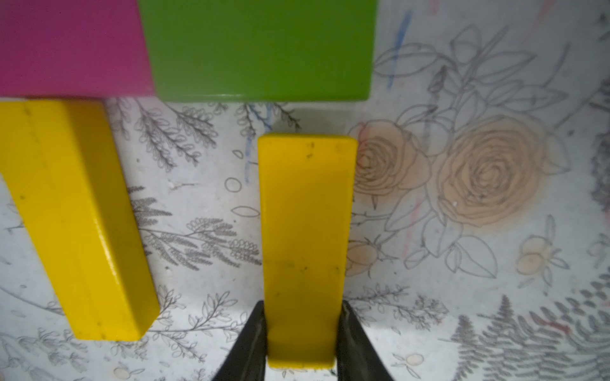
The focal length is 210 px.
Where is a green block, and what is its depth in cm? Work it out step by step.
Location: (229, 49)
Edges: (148, 50), (372, 50)
Apparent size = 372 - 148 = 224 px
True size ≈ 6.0 cm
Distance = focal length * true size / apparent size = 210 * 6.0 / 224 = 5.6 cm
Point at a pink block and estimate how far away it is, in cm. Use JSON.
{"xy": [73, 48], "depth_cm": 5.8}
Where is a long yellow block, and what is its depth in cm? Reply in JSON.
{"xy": [60, 168], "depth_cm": 7.0}
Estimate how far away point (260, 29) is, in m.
0.056
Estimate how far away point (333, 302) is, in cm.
8.0
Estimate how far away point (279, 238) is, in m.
0.073
